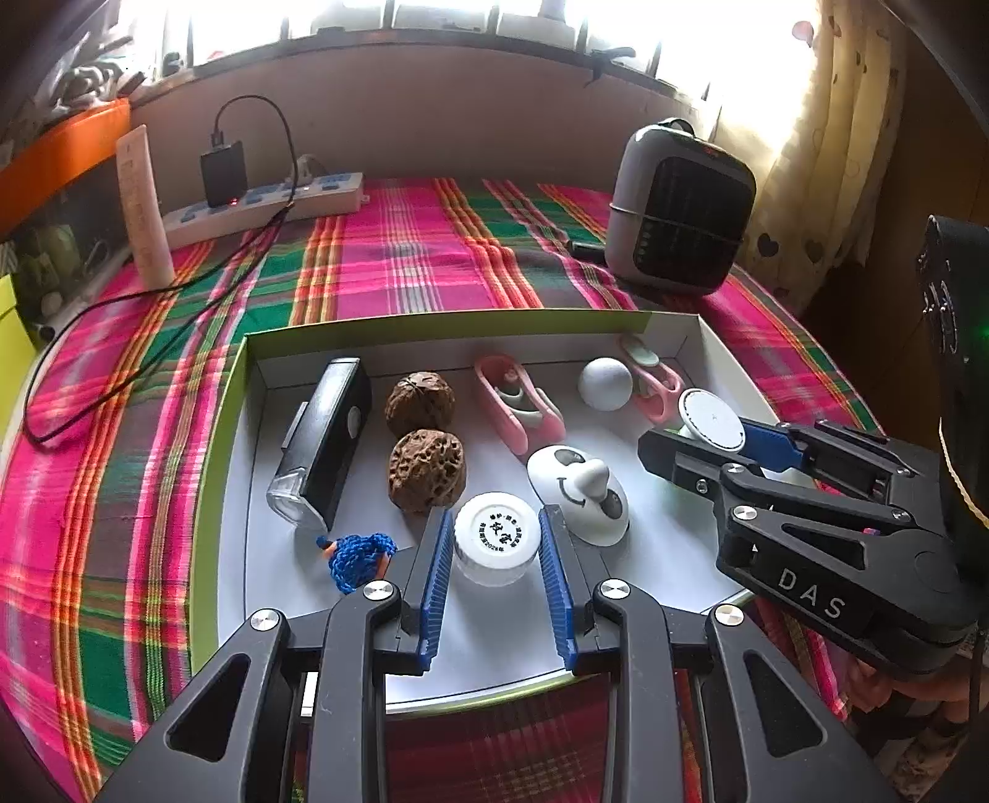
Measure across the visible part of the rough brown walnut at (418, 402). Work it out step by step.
True span ≈ 2.7 cm
Endpoints: (384, 409), (454, 396)
Span in the image = √((454 − 384)² + (409 − 396)²) = 71 px
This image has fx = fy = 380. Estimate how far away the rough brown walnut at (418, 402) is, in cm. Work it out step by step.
Depth = focal length × true span / span in the image = 380 × 2.7 / 71 = 14.5 cm
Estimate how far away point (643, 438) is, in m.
0.147
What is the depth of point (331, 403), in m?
0.132
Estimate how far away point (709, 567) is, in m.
0.137
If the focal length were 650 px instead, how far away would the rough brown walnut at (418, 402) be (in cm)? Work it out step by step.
Depth = focal length × true span / span in the image = 650 × 2.7 / 71 = 24.7 cm
